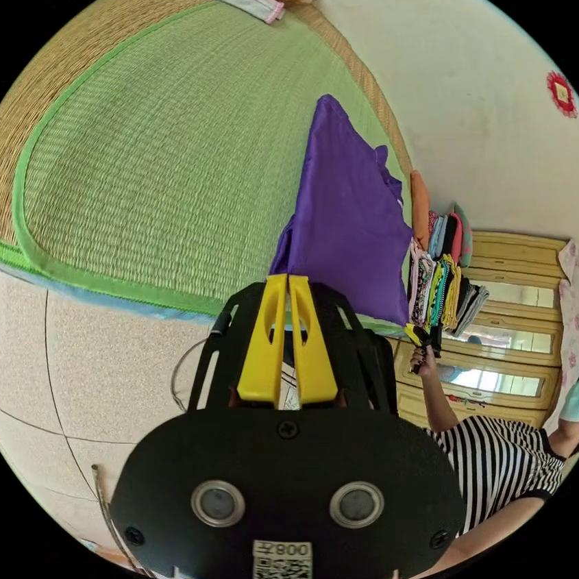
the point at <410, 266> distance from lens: 78 cm
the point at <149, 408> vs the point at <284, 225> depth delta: 31 cm
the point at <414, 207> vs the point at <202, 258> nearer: the point at <202, 258>
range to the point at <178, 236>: 13 cm
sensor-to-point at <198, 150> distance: 13 cm
